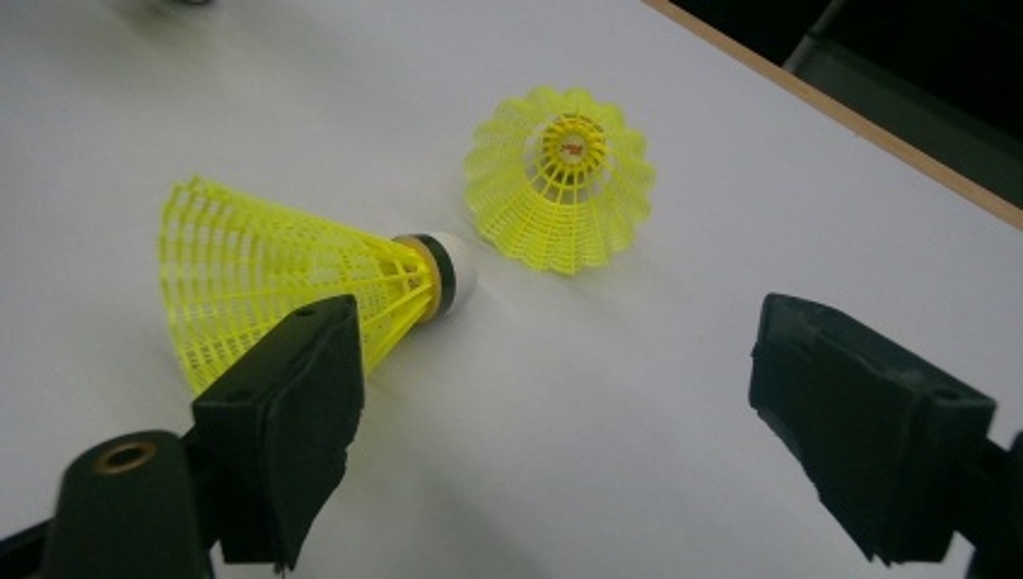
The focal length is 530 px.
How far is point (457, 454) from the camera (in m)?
0.14
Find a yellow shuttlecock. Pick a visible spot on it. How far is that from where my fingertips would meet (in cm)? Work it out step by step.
Where the fingertips would meet: pixel (552, 320), depth ≈ 11.2 cm
Yellow shuttlecock: pixel (558, 174), depth ≈ 22.4 cm
Ahead = object depth − fingertip depth = 22.4 − 11.2 = 11.2 cm
Right of the fingertips ≈ 1.2 cm
Down from the fingertips ≈ -5.5 cm
Distance = √(ahead² + right² + down²) = √(11.2² + 1.2² + (-5.5)²) = 12.5 cm
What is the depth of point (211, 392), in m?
0.06
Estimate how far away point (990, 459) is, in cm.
6.2
